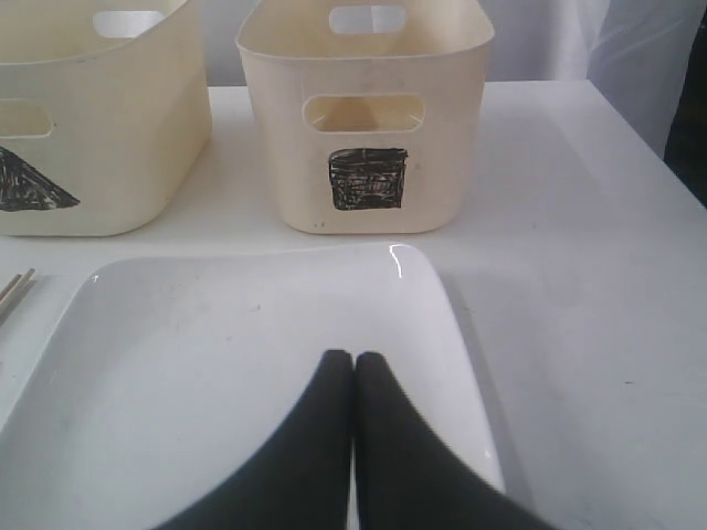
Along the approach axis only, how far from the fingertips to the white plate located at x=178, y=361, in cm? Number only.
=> 19.6
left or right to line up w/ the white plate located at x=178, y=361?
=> left
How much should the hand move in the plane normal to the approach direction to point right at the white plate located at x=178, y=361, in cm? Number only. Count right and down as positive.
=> -10.7, 11.9
